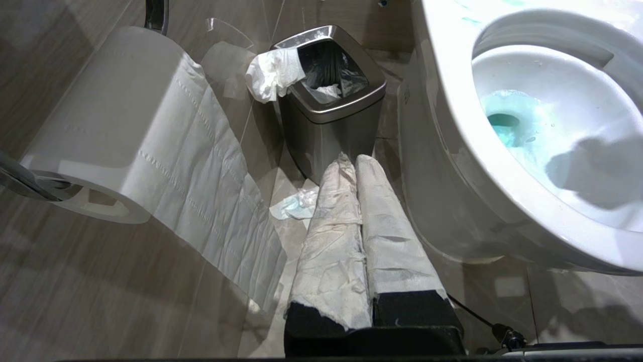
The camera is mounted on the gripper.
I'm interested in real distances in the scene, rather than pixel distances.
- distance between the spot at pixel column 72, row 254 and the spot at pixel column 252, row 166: 44.4 centimeters
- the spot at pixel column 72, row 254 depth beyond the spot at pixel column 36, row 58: 3.7 centimeters
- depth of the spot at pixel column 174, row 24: 35.4 centimeters
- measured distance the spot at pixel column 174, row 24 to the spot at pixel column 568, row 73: 64.3 centimeters
